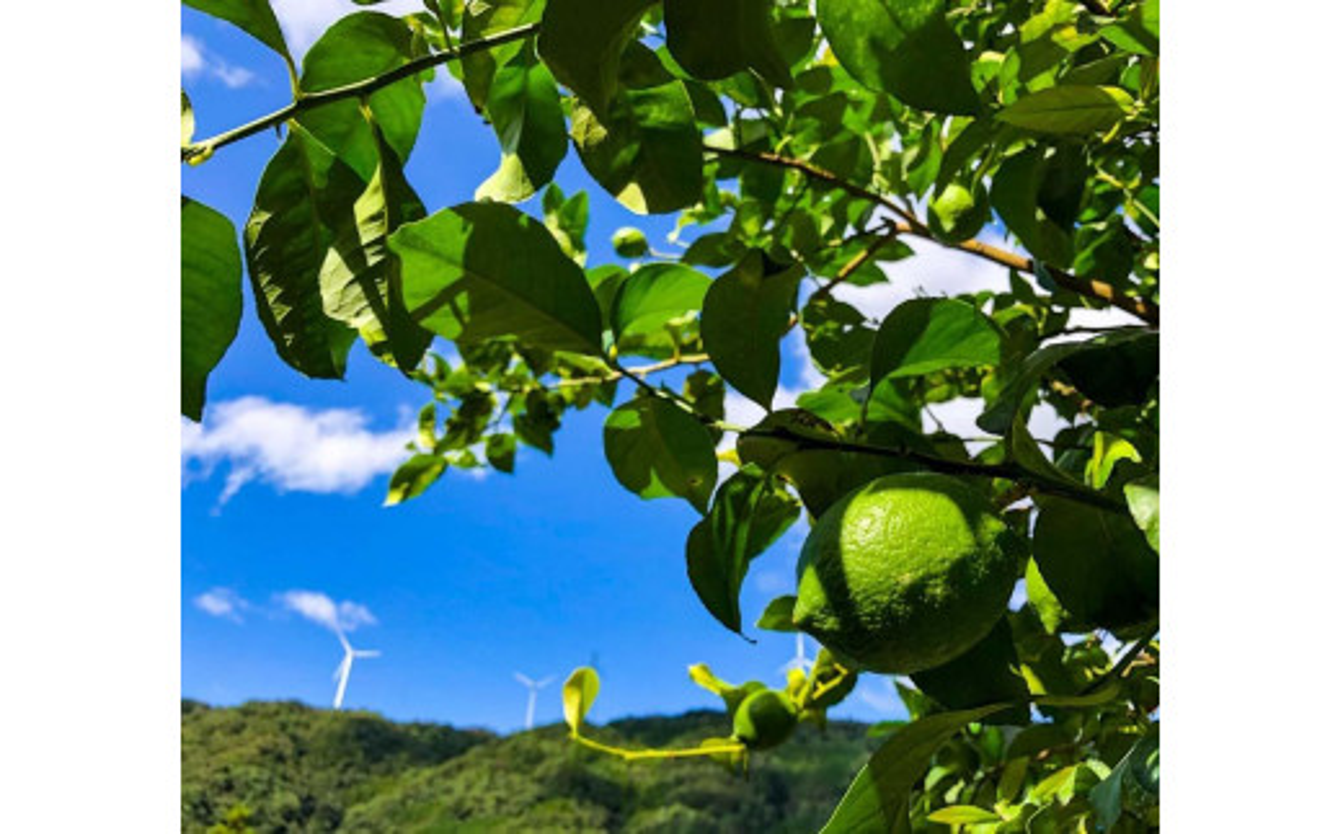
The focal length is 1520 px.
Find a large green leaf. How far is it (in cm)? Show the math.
Location: (375, 267)
Endpoints: (375, 125), (378, 352)
Apparent size = √((378 − 375)² + (352 − 125)²) = 227 px
Physical size ≈ 7.9 cm
Distance from the camera = focal length × physical size / apparent size = 1520 × 7.9 / 227 = 52.9 cm
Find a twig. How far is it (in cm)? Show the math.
Location: (352, 91)
Endpoints: (182, 153), (538, 24)
Apparent size = √((538 − 182)² + (153 − 24)²) = 379 px
Physical size ≈ 13.4 cm
Distance from the camera = focal length × physical size / apparent size = 1520 × 13.4 / 379 = 53.7 cm
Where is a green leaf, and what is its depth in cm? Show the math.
Location: (298, 251)
Endpoints: (298, 127), (303, 373)
Apparent size = √((303 − 298)² + (373 − 127)²) = 246 px
Physical size ≈ 9.0 cm
Distance from the camera = focal length × physical size / apparent size = 1520 × 9.0 / 246 = 55.6 cm
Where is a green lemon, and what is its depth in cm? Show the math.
Location: (907, 574)
Endpoints: (794, 618), (1013, 533)
Apparent size = √((1013 − 794)² + (618 − 533)²) = 235 px
Physical size ≈ 7.7 cm
Distance from the camera = focal length × physical size / apparent size = 1520 × 7.7 / 235 = 49.8 cm
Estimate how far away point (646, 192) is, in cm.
56.9
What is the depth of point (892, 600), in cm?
49.4
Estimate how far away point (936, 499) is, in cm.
50.3
